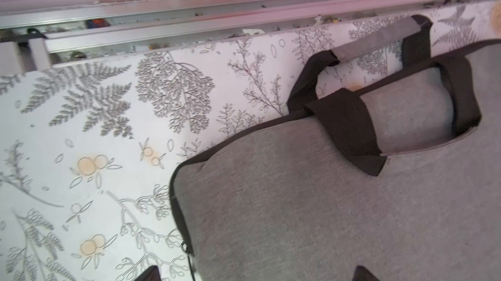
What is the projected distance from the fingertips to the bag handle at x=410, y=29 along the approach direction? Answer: 179 mm
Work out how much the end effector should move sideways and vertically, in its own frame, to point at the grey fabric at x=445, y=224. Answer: 163 mm right, 45 mm down
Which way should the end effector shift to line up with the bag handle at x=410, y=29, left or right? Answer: Right
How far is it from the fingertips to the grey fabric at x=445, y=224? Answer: 185 mm
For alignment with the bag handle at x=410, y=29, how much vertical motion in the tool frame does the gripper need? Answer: 100 mm up
